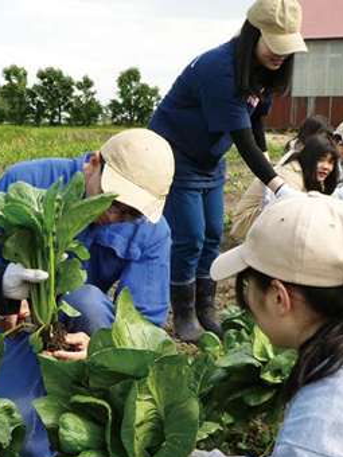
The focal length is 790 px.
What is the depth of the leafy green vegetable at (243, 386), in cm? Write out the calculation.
Edges: (246, 312), (246, 446)
True size ≈ 36.3 cm
Apparent size = 446 − 312 = 134 px
Depth = focal length × true size / apparent size = 790 × 36.3 / 134 = 214.0 cm
